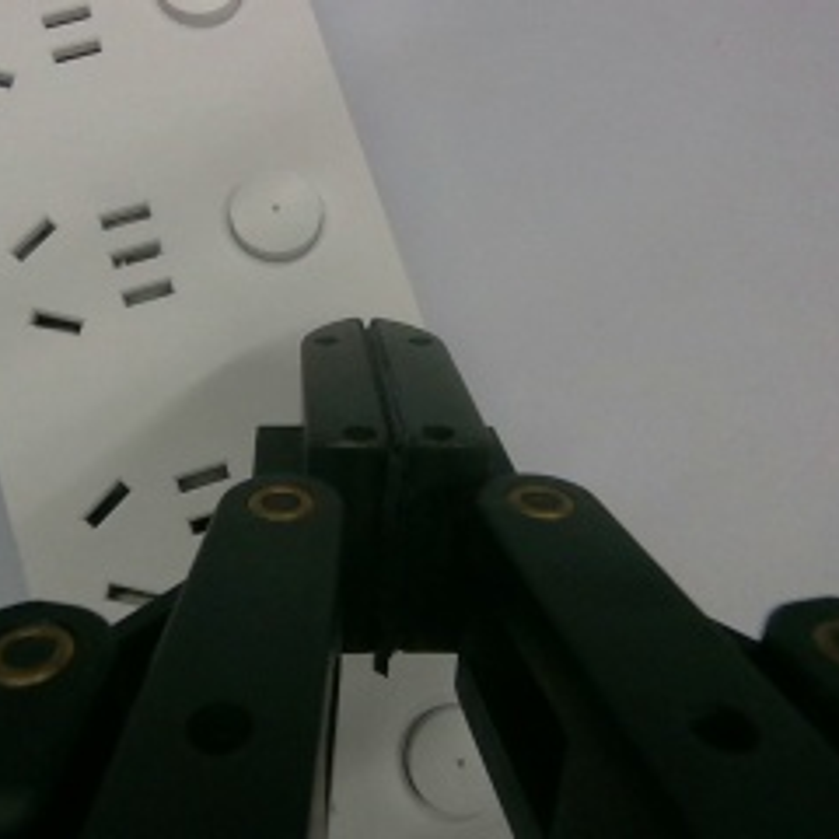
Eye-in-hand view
Query: What does the round button seen at column 277, row 211 measure across? Report lengths in cm.
Result: Approx. 1.4 centimetres.
Query: Please report the distance between the lens and the white plastic four-socket power strip. Report lengths in cm.
Result: Approx. 12.1 centimetres.
Query: Please report the distance between the lens and the round button seen at column 277, row 211. Report lengths in cm.
Result: Approx. 12.1 centimetres.
